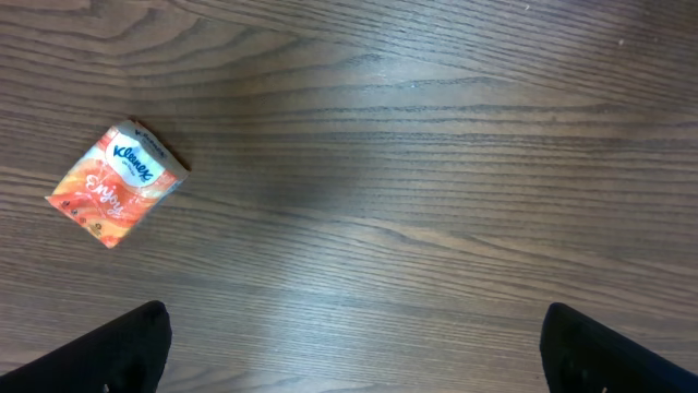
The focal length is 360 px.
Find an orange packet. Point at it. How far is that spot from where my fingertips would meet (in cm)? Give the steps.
Where the fingertips would meet: at (347, 323), depth ≈ 9.5 cm
Orange packet: at (127, 173), depth ≈ 23.0 cm
Ahead = object depth − fingertip depth = 23.0 − 9.5 = 13.5 cm
Right of the fingertips ≈ -14.6 cm
Down from the fingertips ≈ -5.0 cm
Straight-line distance = √(ahead² + right² + down²) = √(13.5² + (-14.6)² + (-5.0)²) = 20.5 cm
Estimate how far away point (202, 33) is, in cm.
23.1
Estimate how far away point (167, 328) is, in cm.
9.4
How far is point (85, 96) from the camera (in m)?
0.239
